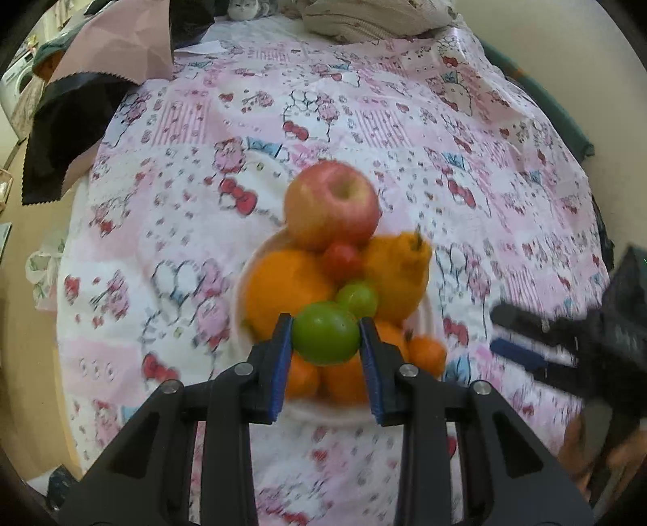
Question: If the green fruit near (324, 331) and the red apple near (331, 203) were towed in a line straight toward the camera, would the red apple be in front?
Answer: no

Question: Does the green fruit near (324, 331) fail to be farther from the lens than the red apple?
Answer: yes

